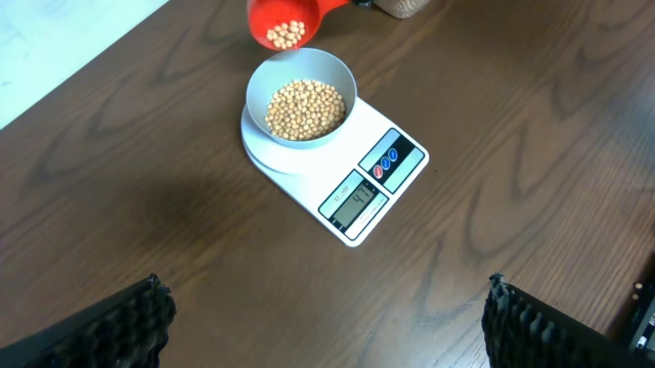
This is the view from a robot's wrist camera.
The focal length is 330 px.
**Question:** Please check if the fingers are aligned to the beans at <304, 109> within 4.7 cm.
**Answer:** yes

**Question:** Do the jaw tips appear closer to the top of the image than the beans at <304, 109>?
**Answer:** No.

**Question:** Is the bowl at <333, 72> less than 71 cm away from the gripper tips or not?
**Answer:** yes

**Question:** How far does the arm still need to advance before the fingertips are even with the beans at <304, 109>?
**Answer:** 32.3 cm more.

